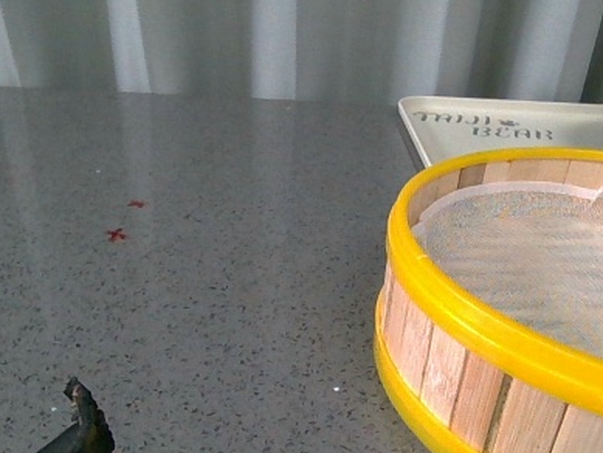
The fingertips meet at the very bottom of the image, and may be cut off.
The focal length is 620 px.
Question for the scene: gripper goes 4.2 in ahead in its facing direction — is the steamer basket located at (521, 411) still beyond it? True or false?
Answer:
False
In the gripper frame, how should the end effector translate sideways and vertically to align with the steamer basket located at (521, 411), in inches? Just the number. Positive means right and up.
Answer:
2.3, -2.3
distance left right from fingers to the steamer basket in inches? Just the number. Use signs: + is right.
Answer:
2.3
